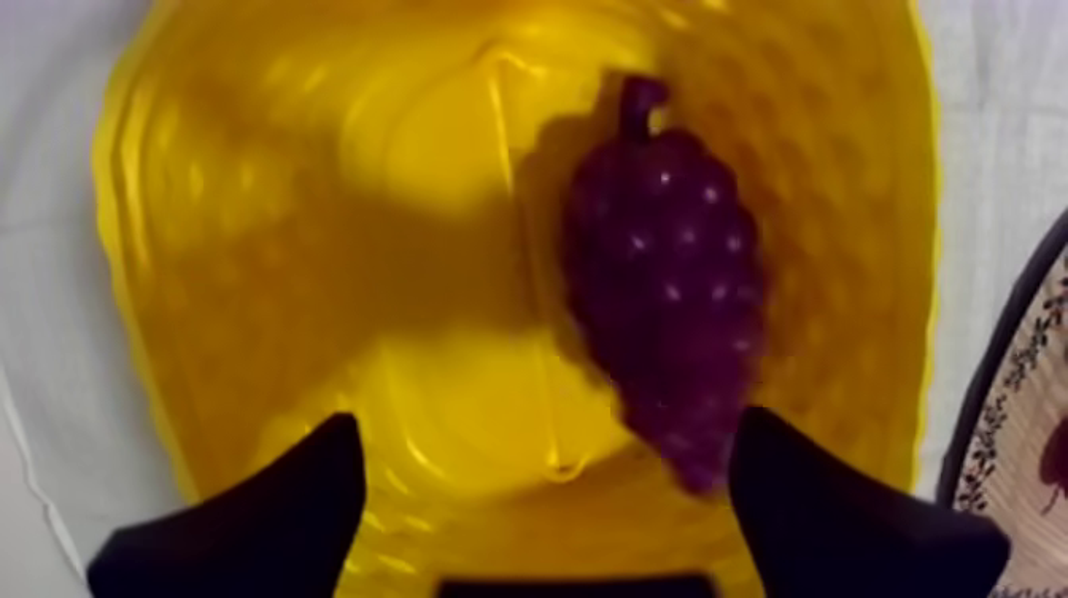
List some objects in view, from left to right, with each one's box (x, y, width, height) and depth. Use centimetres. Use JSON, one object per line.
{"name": "yellow plastic basket", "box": [94, 0, 842, 598], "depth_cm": 21.0}
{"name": "purple toy grapes", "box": [563, 76, 201, 419], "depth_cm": 17.6}
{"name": "decorative patterned plate", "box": [939, 213, 129, 385], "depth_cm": 25.2}

